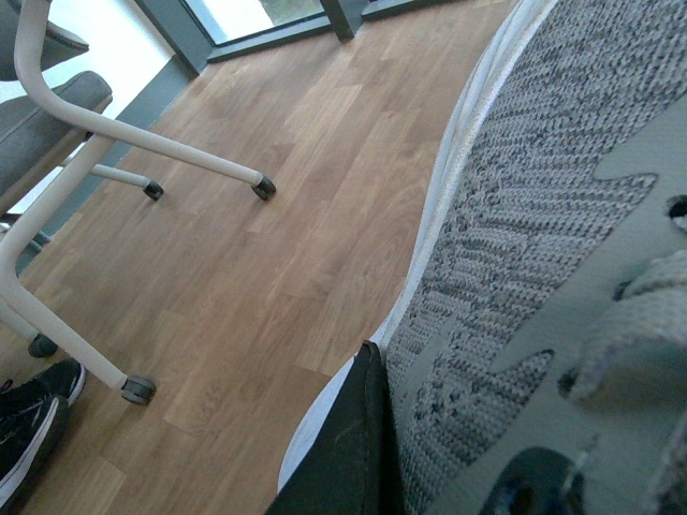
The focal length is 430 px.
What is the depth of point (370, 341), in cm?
9.4
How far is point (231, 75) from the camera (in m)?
1.54
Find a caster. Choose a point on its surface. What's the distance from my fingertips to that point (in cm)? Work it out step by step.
Where the fingertips would meet: pixel (380, 353), depth ≈ 10.2 cm
Caster: pixel (140, 391), depth ≈ 77.8 cm
Ahead = object depth − fingertip depth = 77.8 − 10.2 = 67.6 cm
Right of the fingertips ≈ -38.0 cm
Down from the fingertips ≈ 21.2 cm
Distance = √(ahead² + right² + down²) = √(67.6² + (-38.0)² + 21.2²) = 80.4 cm
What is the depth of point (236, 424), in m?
0.67
